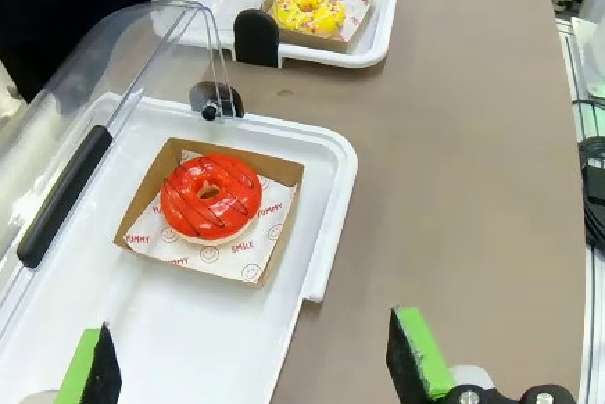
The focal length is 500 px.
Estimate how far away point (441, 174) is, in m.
0.489
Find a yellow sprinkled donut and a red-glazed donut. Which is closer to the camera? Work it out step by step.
Yellow sprinkled donut: pixel (312, 11), depth ≈ 61.2 cm
Red-glazed donut: pixel (210, 196), depth ≈ 45.9 cm
Depths: 45.9 < 61.2
Closer to the camera: red-glazed donut
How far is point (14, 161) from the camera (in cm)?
32.3
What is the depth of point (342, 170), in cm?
47.1
